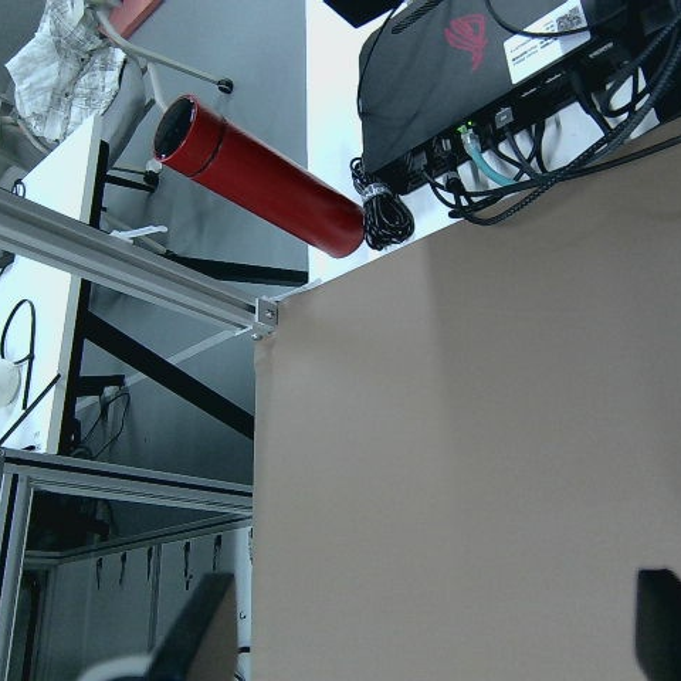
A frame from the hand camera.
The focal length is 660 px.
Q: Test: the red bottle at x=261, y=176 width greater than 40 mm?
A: yes
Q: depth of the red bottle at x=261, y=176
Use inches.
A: Depth: 23.3 in.
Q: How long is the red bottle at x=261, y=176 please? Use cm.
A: Best guess, 21.7 cm.
